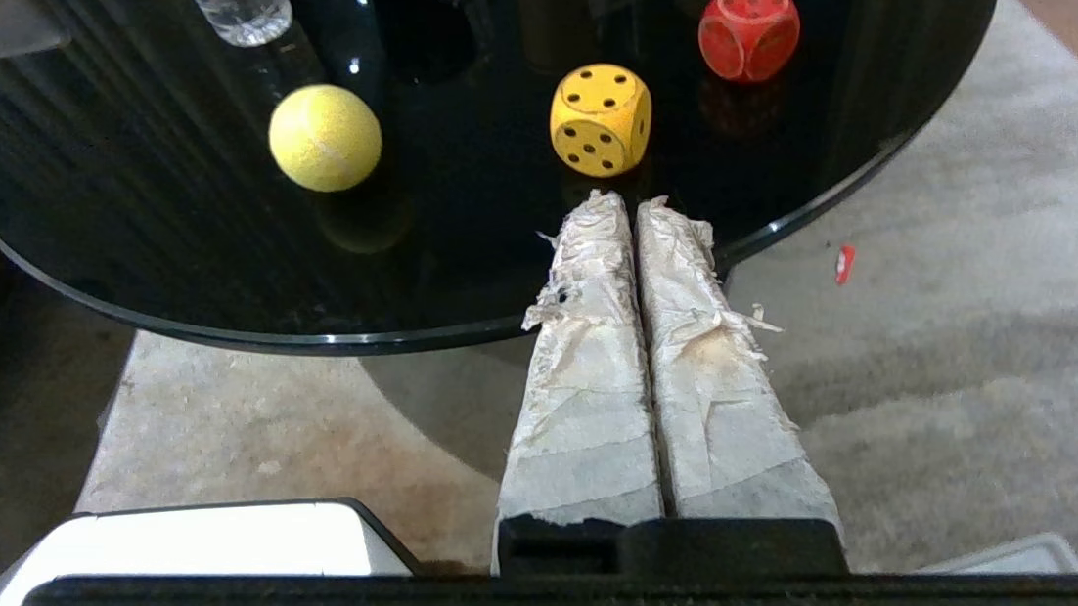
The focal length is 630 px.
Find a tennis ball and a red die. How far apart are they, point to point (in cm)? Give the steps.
Tennis ball: pixel (324, 138), depth ≈ 35.9 cm
Red die: pixel (749, 29), depth ≈ 38.8 cm
Gap across the image ≈ 26.2 cm
Depth gap = 38.8 - 35.9 = 2.9 cm
Straight-line distance = sqrt(gap across the image^2 + depth gap^2) = sqrt(26.2^2 + 2.9^2) = 26.4 cm
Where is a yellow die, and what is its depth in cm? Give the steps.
Pixel: (601, 119)
Edges: (594, 177), (606, 64)
Size in pixels = sqrt((606 - 594)^2 + (177 - 64)^2) = 114 px
Actual size ≈ 6.7 cm
Distance from the camera = focal length * actual size / size in pixels = 630 * 6.7 / 114 = 37.0 cm
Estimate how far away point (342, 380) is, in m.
0.822
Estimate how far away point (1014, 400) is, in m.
0.679
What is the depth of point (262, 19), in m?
0.514
